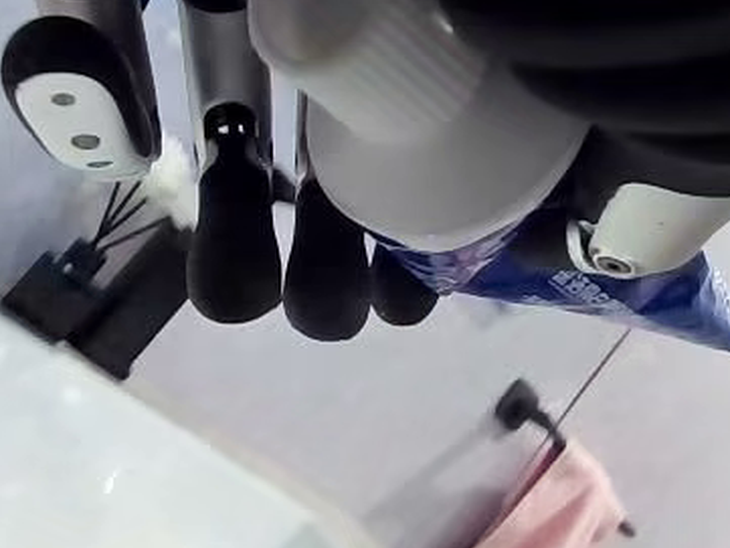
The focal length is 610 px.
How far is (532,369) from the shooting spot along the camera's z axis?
670 millimetres

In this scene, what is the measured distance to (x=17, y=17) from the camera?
357mm

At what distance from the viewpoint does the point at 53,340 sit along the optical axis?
0.336m

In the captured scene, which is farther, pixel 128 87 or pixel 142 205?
pixel 142 205

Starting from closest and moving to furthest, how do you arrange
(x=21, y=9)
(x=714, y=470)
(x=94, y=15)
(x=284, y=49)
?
1. (x=284, y=49)
2. (x=94, y=15)
3. (x=21, y=9)
4. (x=714, y=470)

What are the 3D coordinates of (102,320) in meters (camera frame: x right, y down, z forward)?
(-0.155, 0.027, 0.359)

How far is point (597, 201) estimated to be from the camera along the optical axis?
0.281 ft

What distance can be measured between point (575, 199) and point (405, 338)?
0.484 m

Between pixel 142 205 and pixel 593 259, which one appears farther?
pixel 142 205

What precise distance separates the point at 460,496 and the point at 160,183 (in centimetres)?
44.8

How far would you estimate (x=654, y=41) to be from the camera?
0.051m

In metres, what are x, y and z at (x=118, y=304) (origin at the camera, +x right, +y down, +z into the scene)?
(-0.147, 0.017, 0.362)

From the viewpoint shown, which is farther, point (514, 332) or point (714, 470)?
point (714, 470)

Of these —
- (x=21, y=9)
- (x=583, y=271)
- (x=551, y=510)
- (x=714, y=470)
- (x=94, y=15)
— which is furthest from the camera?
(x=714, y=470)

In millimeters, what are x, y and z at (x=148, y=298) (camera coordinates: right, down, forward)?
(-133, 14, 373)

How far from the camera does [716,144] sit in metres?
0.058

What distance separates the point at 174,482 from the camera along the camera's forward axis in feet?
1.227

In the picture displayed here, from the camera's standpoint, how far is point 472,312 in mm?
606

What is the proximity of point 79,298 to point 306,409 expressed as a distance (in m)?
0.222

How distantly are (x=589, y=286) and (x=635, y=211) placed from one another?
0.043 metres

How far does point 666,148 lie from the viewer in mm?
62

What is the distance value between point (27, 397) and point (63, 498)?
0.059 metres

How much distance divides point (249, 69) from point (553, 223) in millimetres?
65
